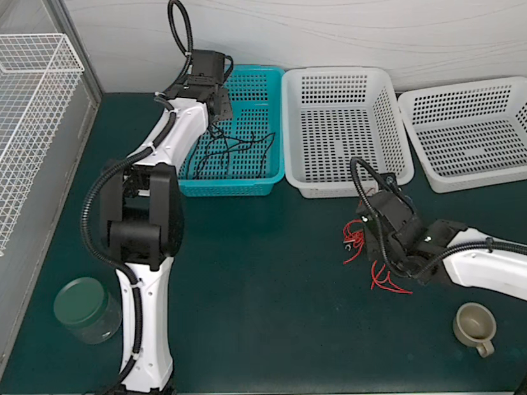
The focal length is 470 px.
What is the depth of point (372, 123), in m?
1.174
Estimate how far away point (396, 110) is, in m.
1.083
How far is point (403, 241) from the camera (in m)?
0.681
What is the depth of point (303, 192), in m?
1.018
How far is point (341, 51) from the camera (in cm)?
119.6
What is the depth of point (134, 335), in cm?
62.7
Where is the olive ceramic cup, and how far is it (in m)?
(475, 324), 0.855 m
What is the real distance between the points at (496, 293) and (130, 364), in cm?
49.6
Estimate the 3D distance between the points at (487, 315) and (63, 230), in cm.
85.6
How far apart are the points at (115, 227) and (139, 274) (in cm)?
7.1
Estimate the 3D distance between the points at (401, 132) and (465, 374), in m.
0.485
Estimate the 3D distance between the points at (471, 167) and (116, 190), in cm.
73.7
